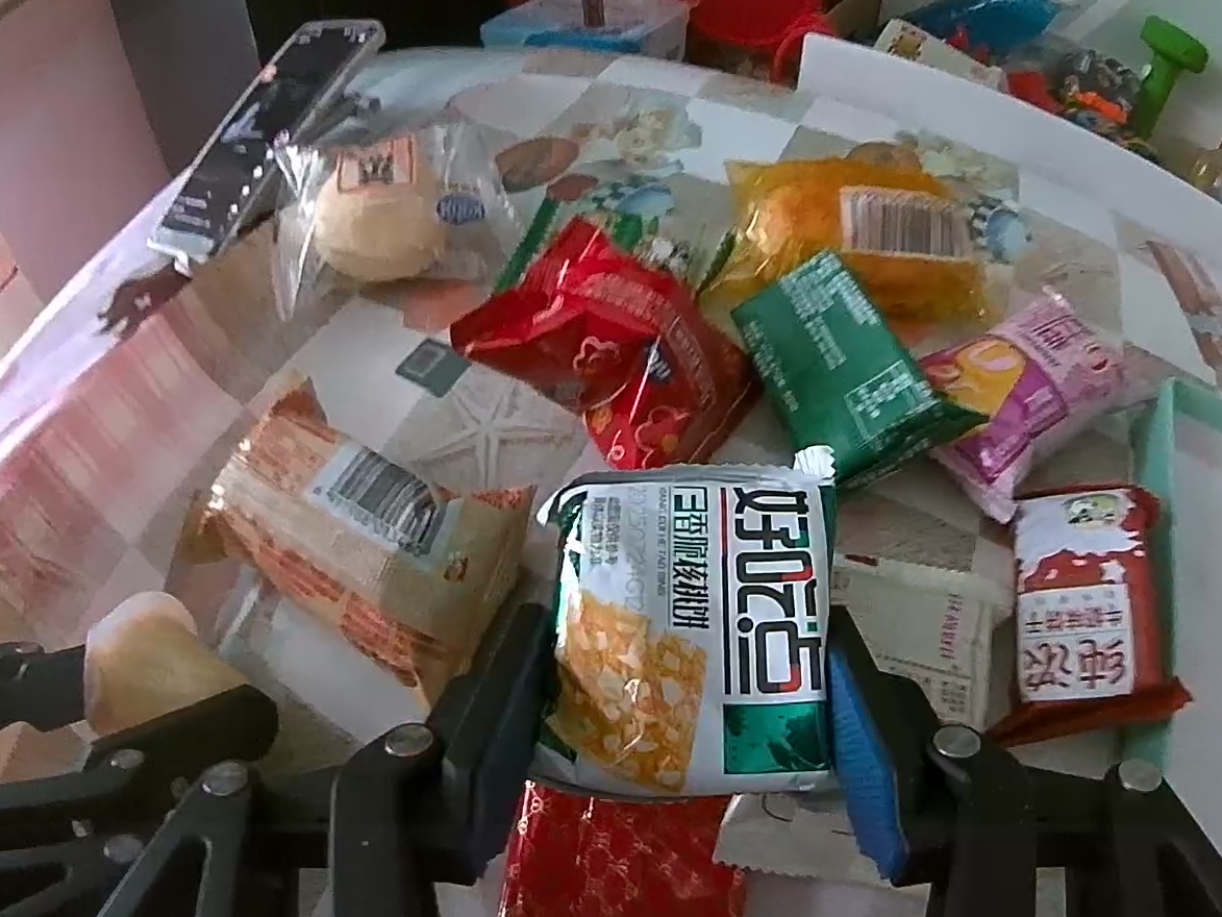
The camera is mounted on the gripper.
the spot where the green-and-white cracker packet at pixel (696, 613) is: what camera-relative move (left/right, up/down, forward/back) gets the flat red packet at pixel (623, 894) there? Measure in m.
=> 0.015 right, 0.069 up and 0.010 back
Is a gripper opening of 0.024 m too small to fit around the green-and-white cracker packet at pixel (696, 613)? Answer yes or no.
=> Yes
